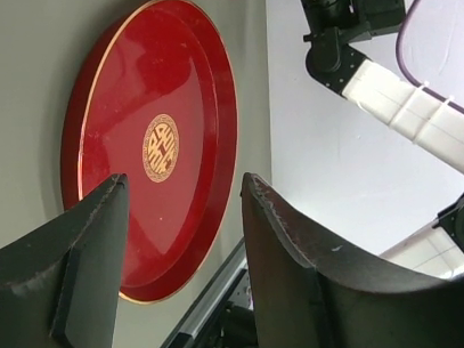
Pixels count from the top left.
How far is the round plate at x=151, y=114 from my fingertips? No need to be exact.
12 inches
